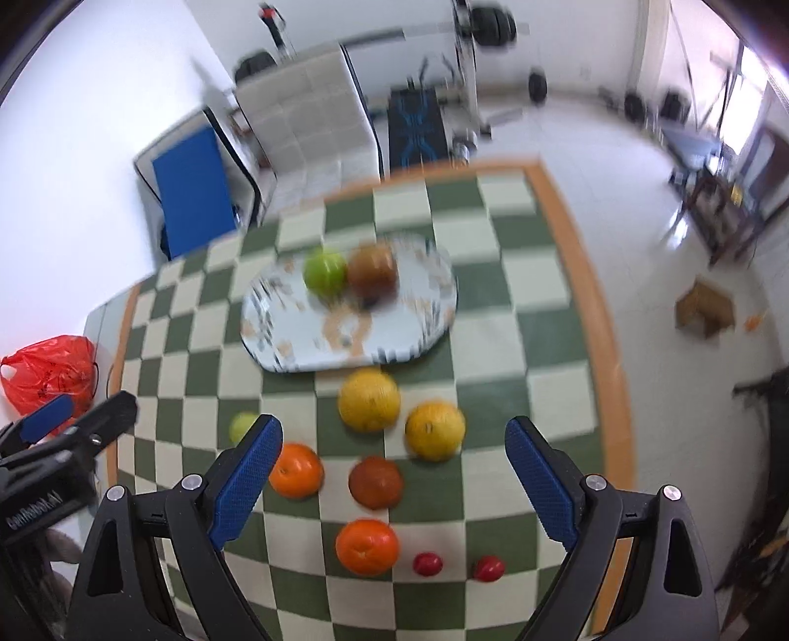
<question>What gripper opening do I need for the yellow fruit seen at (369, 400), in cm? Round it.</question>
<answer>Around 6 cm</answer>
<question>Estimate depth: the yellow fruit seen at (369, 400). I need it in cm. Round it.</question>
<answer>Around 27 cm</answer>
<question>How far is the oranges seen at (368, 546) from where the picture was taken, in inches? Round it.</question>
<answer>Around 9 in</answer>
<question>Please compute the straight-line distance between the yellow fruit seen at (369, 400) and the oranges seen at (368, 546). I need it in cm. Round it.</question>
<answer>Around 14 cm</answer>
